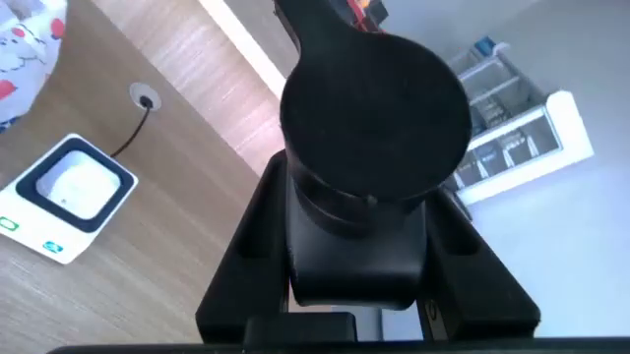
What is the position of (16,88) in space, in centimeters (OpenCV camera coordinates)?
(-30.7, -8.9, 32.9)

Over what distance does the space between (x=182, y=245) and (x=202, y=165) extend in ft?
0.55

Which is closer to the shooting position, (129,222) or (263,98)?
(129,222)

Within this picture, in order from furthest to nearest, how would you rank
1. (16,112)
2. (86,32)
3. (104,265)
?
(86,32)
(104,265)
(16,112)

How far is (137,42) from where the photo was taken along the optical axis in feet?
1.96

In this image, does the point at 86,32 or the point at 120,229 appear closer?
the point at 120,229

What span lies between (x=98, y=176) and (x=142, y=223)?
11.0 centimetres

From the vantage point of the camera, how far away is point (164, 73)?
622mm

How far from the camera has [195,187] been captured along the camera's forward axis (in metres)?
0.57

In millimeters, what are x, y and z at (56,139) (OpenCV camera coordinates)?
(-335, -47, 414)

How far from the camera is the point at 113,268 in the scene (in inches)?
15.96

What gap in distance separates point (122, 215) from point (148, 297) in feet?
0.39

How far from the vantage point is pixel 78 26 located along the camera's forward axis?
20.68 inches

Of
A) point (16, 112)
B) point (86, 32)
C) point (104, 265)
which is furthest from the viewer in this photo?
point (86, 32)

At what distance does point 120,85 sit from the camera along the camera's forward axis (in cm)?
53.8

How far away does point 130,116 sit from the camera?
524mm

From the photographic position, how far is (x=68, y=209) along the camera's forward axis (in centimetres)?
33.9

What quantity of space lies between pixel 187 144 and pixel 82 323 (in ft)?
1.10

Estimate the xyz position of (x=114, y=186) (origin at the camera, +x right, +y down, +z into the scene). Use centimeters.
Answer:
(-24.1, 1.4, 38.7)

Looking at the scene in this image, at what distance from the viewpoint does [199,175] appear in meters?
0.59

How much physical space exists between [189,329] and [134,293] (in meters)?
0.09

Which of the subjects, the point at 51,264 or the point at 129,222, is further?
the point at 129,222

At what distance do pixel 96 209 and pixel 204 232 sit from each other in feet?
0.65
